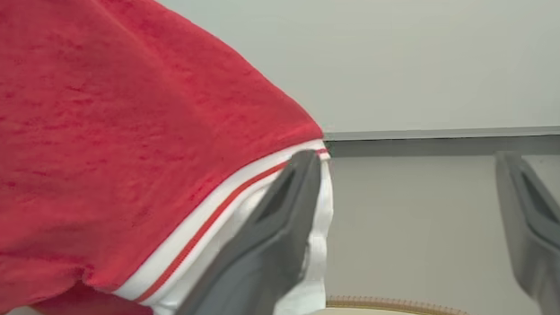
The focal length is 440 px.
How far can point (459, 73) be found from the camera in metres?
0.754

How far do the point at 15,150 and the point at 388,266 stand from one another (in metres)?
0.613

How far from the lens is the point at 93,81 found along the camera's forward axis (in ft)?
0.626

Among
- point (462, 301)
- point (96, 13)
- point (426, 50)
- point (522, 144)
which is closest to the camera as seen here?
point (96, 13)

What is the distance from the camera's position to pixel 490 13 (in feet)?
2.201

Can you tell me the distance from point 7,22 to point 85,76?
0.104 feet

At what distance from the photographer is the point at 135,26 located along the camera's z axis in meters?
0.189

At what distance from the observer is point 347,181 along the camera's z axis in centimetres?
92.7

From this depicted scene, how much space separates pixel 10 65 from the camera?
7.36 inches

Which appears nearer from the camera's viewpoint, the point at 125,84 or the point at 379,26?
the point at 125,84

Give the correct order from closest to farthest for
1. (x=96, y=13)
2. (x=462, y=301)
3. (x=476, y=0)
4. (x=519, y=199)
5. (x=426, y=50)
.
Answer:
(x=519, y=199) → (x=96, y=13) → (x=462, y=301) → (x=476, y=0) → (x=426, y=50)

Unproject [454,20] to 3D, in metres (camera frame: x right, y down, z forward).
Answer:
(0.294, -0.237, 0.704)

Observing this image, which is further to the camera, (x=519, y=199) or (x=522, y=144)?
(x=522, y=144)

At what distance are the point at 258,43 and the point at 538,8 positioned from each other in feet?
1.735

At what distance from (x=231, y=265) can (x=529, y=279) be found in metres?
0.057

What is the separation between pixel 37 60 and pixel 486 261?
64.4 centimetres

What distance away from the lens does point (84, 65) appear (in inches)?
7.46

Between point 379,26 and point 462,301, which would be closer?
point 462,301

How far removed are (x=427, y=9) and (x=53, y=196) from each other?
0.673 metres

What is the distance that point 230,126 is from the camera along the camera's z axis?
0.194 meters

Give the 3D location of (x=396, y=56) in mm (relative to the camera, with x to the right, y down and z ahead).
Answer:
(211, -187, 792)

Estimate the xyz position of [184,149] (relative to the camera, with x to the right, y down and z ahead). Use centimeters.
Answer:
(-3.8, -0.4, 19.5)

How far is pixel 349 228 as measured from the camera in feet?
2.669
